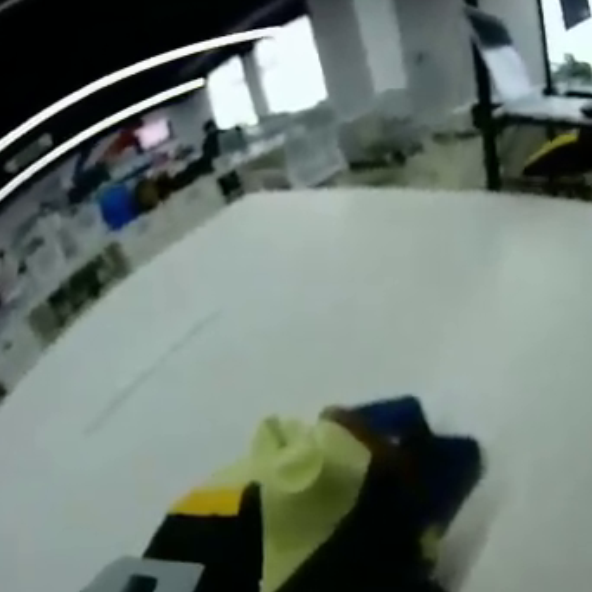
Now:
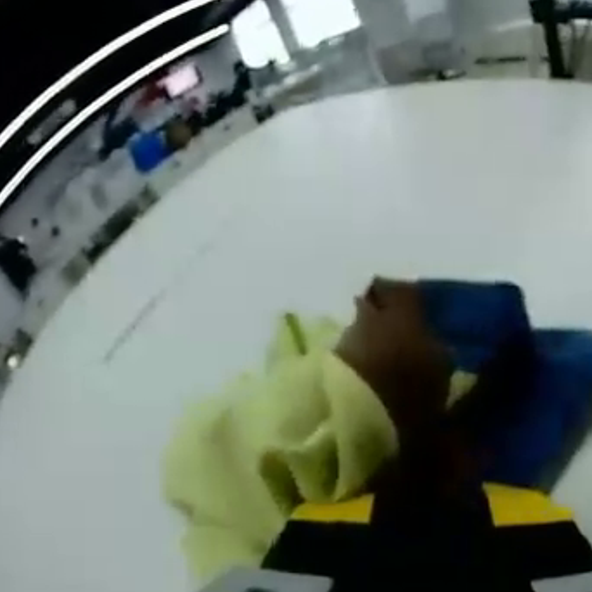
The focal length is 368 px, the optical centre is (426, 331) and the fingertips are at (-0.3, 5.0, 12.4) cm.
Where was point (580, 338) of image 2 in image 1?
[461, 444]
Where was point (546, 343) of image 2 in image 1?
[437, 445]
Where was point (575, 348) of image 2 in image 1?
[456, 451]
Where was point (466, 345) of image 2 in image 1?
[383, 446]
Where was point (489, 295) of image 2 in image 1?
[400, 408]
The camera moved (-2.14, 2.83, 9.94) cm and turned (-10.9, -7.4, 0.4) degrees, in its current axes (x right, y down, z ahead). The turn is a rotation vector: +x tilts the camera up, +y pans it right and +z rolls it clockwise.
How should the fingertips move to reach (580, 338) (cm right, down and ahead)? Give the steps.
Same point in image 1: (461, 444)
Lens distortion: too large to triangulate
Depth ≈ 16.4 cm
Right of the camera ≈ 7.3 cm
Down from the camera ≈ 0.3 cm
From the fingertips = (right, down, depth) - fingertips = (7.3, 0.3, 16.4) - (-0.3, 5.0, 12.4) = (7.6, -4.7, 4.0) cm
Between the fingers? no
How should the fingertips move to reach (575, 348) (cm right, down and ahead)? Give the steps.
Same point in image 1: (456, 451)
Lens distortion: too large to triangulate
Depth ≈ 15.9 cm
Right of the camera ≈ 6.8 cm
Down from the camera ≈ 0.8 cm
From the fingertips = (right, down, depth) - fingertips = (6.8, 0.8, 15.9) - (-0.3, 5.0, 12.4) = (7.1, -4.2, 3.5) cm
Between the fingers? no
